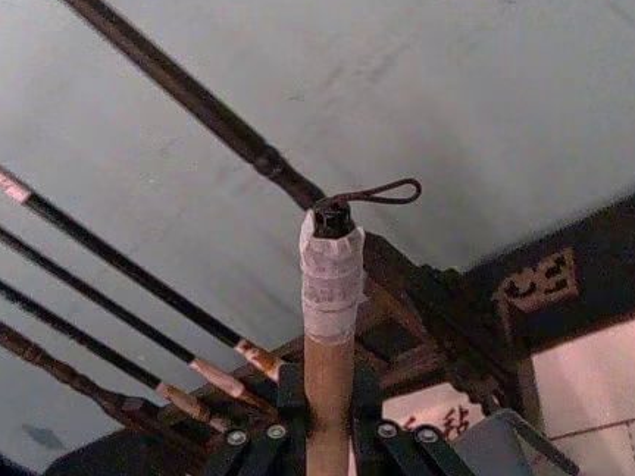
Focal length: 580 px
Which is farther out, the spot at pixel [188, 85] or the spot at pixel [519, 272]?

Farther: the spot at pixel [519, 272]

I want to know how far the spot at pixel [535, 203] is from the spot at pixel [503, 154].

About 4.7 centimetres apart.

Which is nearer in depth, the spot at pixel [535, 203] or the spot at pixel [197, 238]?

Pretty sure it's the spot at pixel [535, 203].

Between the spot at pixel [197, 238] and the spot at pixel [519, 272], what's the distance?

Just about 24.9 centimetres.

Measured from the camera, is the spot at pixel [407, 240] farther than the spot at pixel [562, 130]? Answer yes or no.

yes

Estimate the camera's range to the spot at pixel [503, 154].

It's about 36.5 centimetres away.

